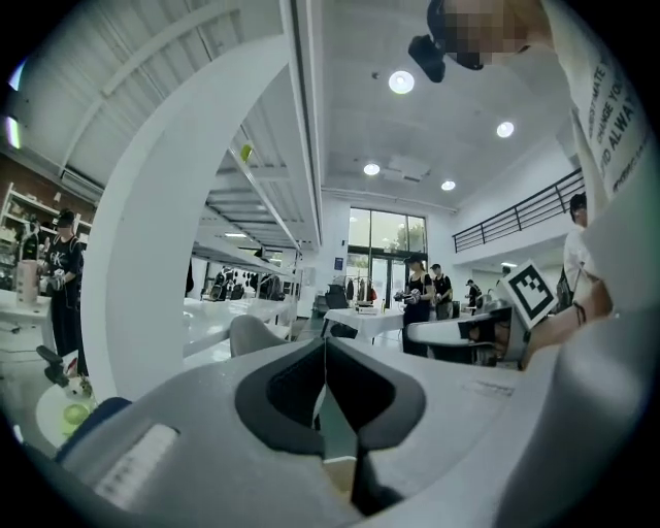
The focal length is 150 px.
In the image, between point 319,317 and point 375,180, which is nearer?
point 319,317

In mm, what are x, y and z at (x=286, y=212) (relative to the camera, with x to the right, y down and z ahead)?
(-934, -1120, 3340)

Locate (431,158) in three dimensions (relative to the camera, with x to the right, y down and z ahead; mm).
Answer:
(3369, -3404, 3945)

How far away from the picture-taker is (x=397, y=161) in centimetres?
431.2

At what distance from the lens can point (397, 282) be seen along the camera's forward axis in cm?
543.3

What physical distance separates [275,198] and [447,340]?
314.7cm

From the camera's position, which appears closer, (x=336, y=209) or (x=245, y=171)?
(x=245, y=171)

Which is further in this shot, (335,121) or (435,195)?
(435,195)

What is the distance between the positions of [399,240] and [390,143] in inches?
136.46

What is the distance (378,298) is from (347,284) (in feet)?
4.243

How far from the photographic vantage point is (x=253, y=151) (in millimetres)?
1636

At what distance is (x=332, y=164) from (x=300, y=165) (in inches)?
162.03

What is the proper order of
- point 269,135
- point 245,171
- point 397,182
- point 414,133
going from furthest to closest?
point 397,182, point 414,133, point 269,135, point 245,171

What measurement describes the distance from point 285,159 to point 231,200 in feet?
3.032

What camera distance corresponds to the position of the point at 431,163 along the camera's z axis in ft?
13.574

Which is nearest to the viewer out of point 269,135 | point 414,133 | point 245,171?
point 245,171

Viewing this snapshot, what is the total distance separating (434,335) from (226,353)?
152.0 cm

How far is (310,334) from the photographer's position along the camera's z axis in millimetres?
3075

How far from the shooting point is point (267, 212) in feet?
3.944

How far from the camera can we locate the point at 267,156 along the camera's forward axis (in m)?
1.742

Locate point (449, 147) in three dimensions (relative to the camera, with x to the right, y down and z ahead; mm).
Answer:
(3694, -3508, 3376)

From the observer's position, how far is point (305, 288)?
4882mm

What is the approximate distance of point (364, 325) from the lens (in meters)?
1.551
